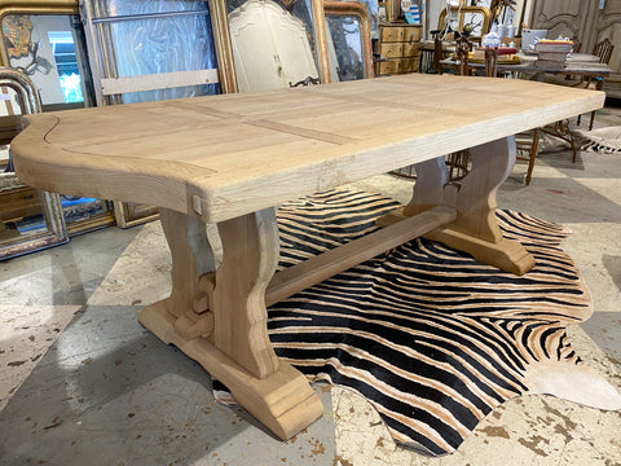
Input: How far back from the point at [239, 254] is the point at [4, 34] along the optical axis? Round it.
Output: 106 cm
Input: How far back from the point at [100, 392] is the point at [470, 188] along the optical axis? Round it.
Output: 81 cm
Input: Looking at this photo, what's the depth of the table foot @ [246, 388]? Round it.
Output: 209 cm
Input: Tell me how far into the scene the carved table leg @ [232, 317] sits, measured from the camera. Round it.
Output: 212 cm
